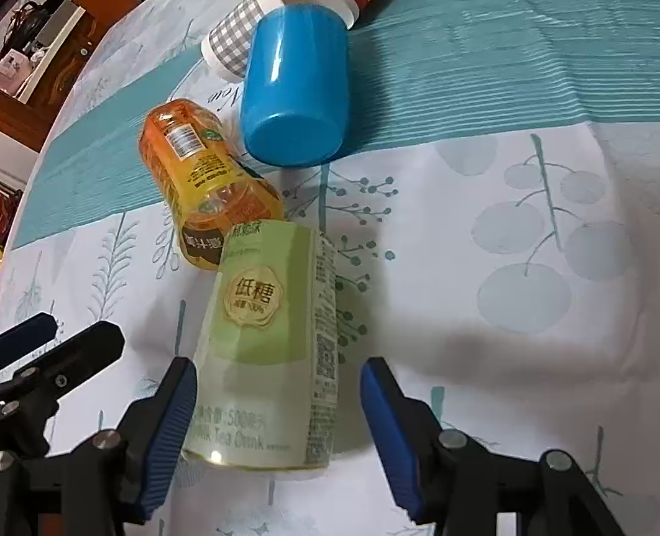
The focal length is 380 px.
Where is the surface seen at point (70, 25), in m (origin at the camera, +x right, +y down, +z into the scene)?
(-1.130, -1.123, 1.160)

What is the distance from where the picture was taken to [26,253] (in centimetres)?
42.6

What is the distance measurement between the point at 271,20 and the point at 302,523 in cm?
29.5

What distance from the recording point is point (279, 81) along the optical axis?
0.630ft

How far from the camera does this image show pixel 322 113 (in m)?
0.188

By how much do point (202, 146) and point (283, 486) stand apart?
19.3 cm

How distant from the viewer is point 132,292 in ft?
0.891

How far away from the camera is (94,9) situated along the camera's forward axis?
63.1 cm

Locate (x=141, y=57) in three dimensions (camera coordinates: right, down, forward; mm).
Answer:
(-272, -319, 455)

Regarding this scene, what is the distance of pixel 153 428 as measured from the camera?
3.10 inches

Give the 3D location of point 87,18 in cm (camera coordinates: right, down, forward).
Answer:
(-111.2, -122.0, 125.5)

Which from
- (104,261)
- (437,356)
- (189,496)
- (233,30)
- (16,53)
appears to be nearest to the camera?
(437,356)

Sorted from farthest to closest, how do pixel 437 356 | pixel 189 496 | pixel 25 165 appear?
pixel 25 165 → pixel 189 496 → pixel 437 356

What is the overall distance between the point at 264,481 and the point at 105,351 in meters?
0.106

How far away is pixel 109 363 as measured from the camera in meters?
0.139

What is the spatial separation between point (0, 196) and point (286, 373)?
1566 mm

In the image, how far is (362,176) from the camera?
214mm

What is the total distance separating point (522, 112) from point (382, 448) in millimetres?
186

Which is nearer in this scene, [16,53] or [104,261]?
[104,261]

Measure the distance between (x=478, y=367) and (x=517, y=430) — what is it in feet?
0.111

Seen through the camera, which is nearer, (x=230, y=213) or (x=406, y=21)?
(x=230, y=213)

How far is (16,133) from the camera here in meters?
0.993

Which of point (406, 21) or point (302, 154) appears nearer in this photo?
point (302, 154)
